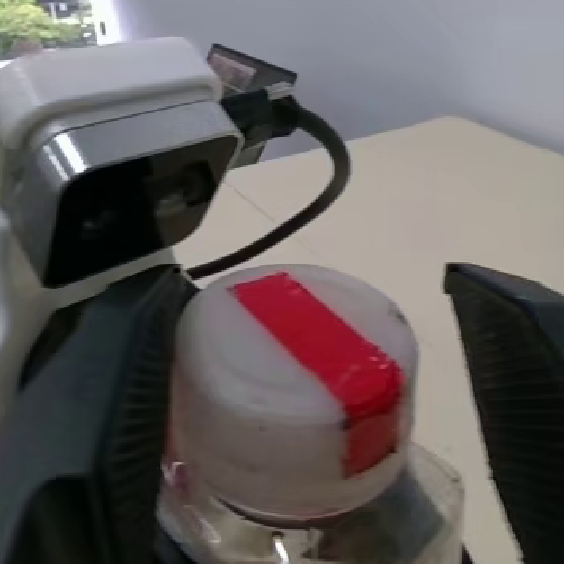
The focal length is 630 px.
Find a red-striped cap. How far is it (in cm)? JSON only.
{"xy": [296, 369], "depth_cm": 8.6}
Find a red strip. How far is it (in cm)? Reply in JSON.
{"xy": [359, 375], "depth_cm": 8.6}
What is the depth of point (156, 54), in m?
0.123
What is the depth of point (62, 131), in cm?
10.9
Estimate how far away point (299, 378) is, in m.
0.085
